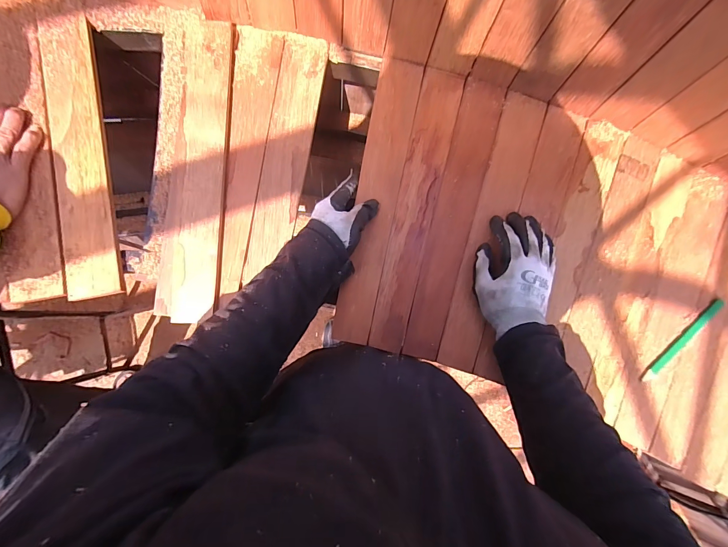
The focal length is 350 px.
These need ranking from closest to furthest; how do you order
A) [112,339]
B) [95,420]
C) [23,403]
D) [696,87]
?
[95,420] → [696,87] → [23,403] → [112,339]

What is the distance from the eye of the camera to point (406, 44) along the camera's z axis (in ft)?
1.642

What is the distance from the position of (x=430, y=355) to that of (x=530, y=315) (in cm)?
13.5

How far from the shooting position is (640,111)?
49.8cm

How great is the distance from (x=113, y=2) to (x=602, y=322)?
837mm

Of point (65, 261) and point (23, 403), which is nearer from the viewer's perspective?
point (65, 261)

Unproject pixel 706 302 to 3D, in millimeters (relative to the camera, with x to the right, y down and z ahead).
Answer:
(496, 42, 499)

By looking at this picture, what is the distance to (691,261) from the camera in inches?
19.98

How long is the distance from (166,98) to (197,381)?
0.428 m

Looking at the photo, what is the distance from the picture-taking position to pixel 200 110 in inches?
18.77

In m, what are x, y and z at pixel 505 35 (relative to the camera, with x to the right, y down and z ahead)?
(0.188, -0.316, 0.459)

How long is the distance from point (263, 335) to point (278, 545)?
0.220 m

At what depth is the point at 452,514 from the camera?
7.53 inches

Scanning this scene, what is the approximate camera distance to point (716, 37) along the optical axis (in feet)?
1.285

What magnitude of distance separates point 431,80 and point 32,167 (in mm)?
566

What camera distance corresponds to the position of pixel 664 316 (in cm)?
49.5

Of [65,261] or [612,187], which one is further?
[612,187]

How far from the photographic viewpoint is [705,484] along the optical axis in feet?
1.534

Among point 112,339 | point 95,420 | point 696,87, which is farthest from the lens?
point 112,339

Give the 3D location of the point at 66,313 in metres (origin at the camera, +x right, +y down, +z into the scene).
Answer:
(-0.886, 0.119, 1.027)

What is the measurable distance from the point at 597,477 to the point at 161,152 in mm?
661

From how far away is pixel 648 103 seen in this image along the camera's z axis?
48.4 cm
